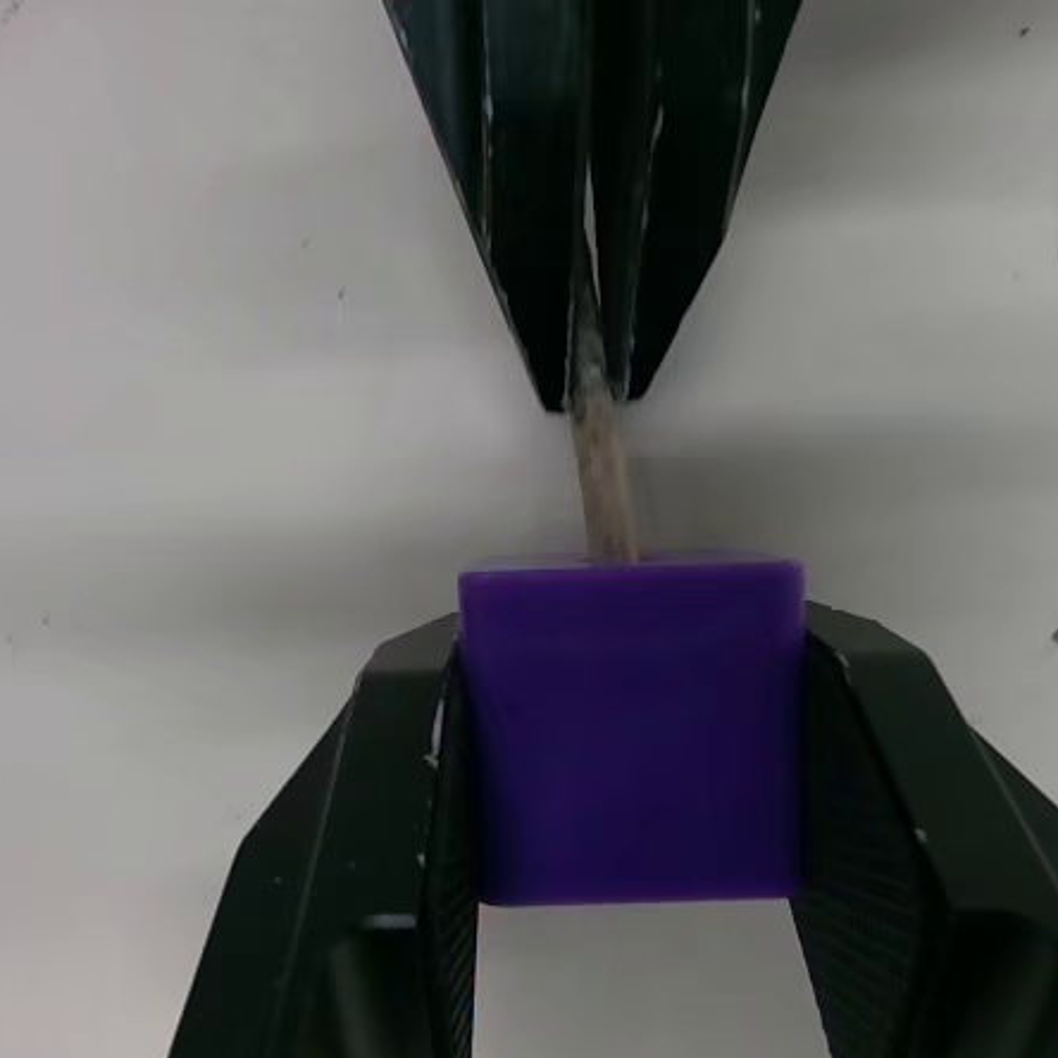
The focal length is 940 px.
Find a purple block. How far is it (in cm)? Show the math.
Location: (635, 689)
Endpoints: (476, 736), (795, 726)
Apparent span = √((795 - 476)² + (736 - 726)²) = 319 px
Real span ≈ 2.7 cm
Distance from the camera = focal length · real span / apparent span = 940 · 2.7 / 319 = 8.0 cm
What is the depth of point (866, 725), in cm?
6.9
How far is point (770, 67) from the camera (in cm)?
7.1
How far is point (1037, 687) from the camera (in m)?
0.113
